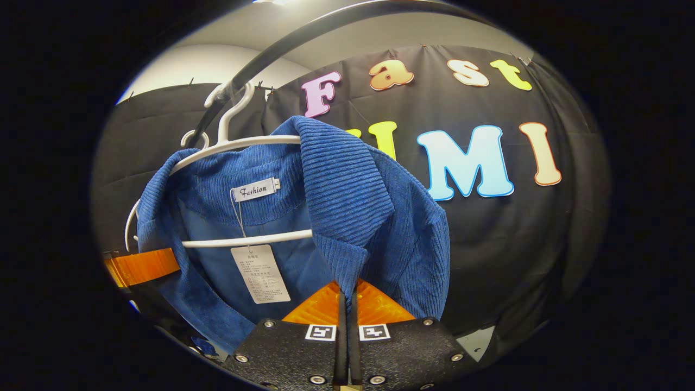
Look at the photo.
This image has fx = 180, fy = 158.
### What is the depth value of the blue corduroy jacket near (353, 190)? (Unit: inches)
Maybe 5.1 inches.

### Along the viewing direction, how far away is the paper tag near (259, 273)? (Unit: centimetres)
It's about 16.8 centimetres away.

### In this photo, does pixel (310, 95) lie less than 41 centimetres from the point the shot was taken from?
no

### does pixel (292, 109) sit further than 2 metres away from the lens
no

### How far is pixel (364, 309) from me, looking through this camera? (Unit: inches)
Estimated at 3.5 inches.

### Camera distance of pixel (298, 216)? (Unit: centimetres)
About 16.6 centimetres.

